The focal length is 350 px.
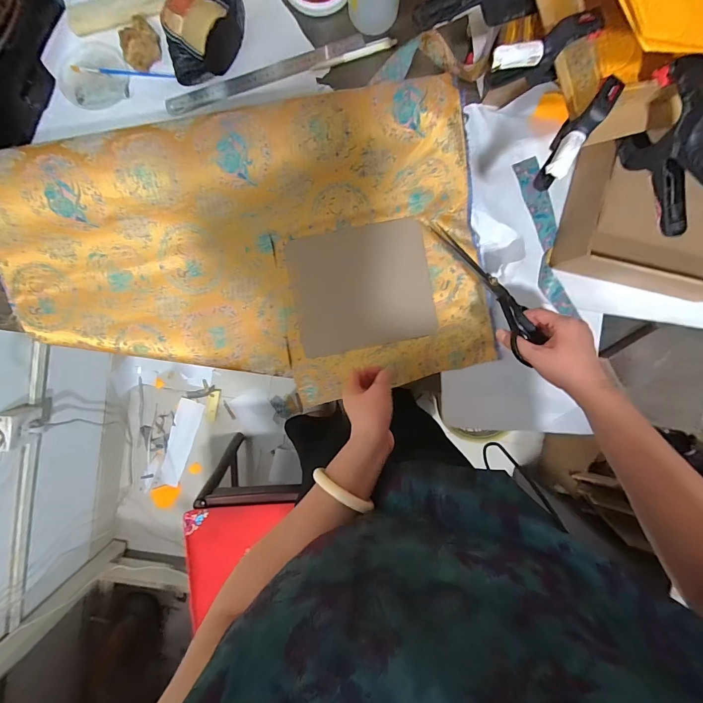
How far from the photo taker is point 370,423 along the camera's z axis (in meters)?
0.418

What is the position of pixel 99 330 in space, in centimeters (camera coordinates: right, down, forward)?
(-41.2, -3.4, 56.6)

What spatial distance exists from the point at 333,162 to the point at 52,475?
106.7 centimetres

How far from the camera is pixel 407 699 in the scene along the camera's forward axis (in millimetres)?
156

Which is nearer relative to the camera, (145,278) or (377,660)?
(377,660)

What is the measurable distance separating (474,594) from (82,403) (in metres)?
1.164

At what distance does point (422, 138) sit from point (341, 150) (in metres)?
0.115

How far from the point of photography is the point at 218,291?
1.872 ft

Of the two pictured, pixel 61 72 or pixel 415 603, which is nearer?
pixel 415 603

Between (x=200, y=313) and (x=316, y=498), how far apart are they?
14.26 inches

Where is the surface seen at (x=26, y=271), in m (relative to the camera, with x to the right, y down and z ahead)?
(-0.509, -0.125, 0.543)

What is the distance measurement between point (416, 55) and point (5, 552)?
1322 mm

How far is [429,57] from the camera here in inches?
21.23

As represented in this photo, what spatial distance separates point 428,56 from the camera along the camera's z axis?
1.769ft

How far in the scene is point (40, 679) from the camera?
96.6cm

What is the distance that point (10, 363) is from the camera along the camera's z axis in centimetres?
74.4

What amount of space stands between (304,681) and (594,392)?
1.231 ft

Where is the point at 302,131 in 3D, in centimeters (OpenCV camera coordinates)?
(-6.8, -30.2, 47.7)

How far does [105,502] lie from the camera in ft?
3.720

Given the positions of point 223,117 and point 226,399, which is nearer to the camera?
point 223,117

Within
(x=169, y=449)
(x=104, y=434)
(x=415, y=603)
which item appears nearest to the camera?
(x=415, y=603)

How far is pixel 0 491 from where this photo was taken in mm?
766

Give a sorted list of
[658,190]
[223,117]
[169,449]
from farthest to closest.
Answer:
[169,449], [223,117], [658,190]
